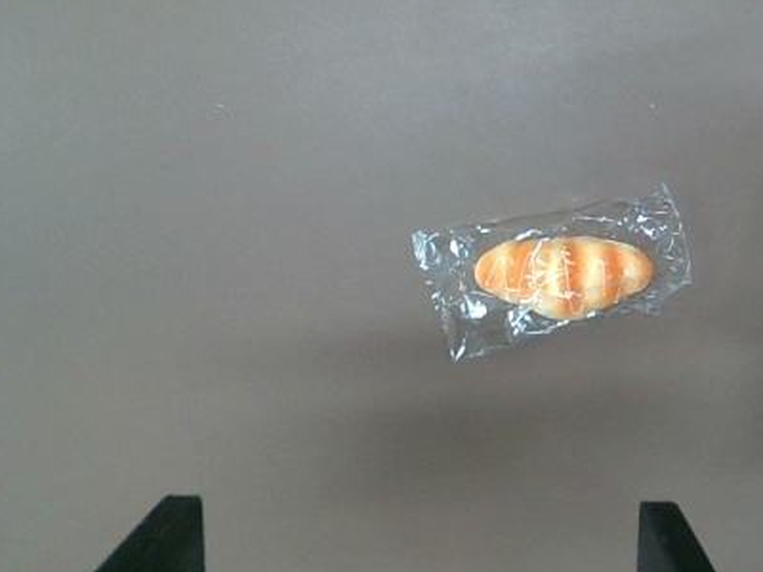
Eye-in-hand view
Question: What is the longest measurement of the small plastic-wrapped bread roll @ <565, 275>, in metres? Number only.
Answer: 0.133

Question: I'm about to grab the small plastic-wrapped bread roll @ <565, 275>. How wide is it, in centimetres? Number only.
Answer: 6.3

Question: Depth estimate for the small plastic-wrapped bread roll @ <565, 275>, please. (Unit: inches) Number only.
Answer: 22.0

